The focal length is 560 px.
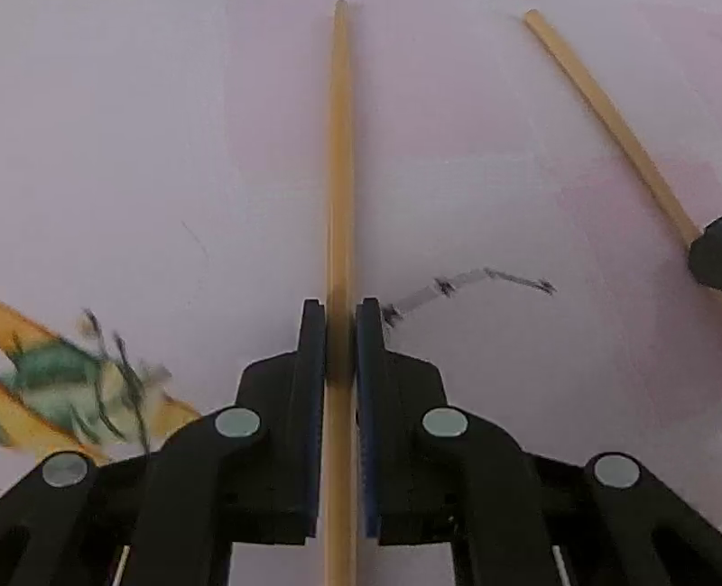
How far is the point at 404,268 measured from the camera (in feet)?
0.469

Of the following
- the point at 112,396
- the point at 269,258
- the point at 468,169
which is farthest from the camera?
the point at 468,169

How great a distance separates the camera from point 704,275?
0.160m

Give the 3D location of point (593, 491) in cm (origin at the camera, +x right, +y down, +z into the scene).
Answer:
(3.1, 2.8, 6.7)

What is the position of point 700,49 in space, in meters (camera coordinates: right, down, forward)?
(0.181, -0.118, 0.230)

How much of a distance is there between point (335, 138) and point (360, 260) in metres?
0.037

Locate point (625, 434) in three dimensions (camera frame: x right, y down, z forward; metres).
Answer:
(0.074, 0.043, 0.141)

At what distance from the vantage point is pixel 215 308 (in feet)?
0.419

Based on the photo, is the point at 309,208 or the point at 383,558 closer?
the point at 383,558

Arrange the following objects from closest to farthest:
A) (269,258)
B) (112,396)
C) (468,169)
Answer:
(112,396)
(269,258)
(468,169)

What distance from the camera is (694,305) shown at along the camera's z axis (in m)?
0.163

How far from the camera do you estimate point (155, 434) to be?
115 millimetres

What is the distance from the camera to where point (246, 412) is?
8.3cm

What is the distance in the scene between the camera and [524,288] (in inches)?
5.89

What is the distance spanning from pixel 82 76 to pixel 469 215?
0.399ft

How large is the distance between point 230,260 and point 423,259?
0.050 meters

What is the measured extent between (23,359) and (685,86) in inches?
10.67

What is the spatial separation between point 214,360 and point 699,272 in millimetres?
152

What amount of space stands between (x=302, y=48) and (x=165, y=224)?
75mm

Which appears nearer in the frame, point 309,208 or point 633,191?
point 309,208

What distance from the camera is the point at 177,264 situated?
0.423 feet

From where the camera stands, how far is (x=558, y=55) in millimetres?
191

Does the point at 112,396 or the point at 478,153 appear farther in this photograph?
the point at 478,153
